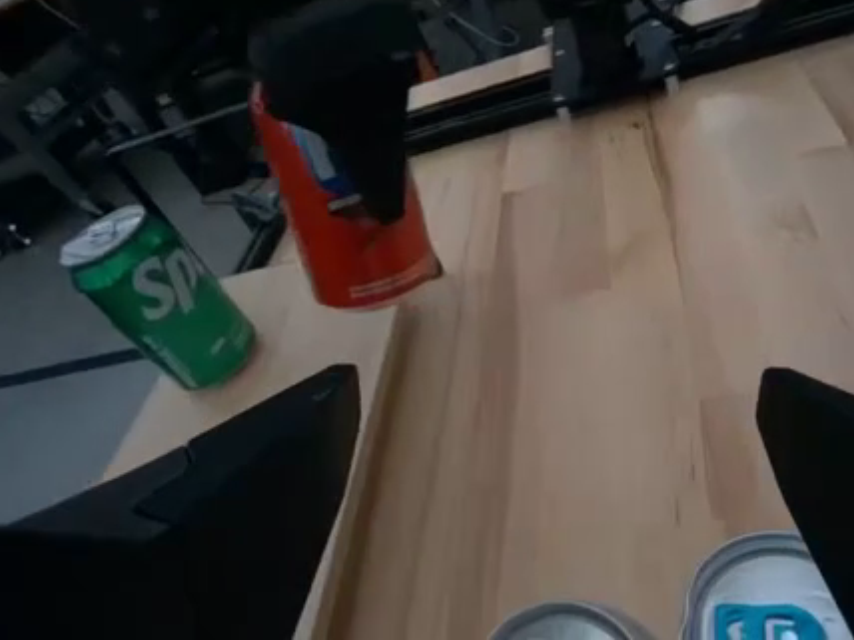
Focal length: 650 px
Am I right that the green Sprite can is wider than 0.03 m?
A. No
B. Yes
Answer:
B
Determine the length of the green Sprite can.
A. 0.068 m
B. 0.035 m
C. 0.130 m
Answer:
C
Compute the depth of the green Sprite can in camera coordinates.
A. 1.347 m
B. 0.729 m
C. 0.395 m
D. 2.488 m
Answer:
C
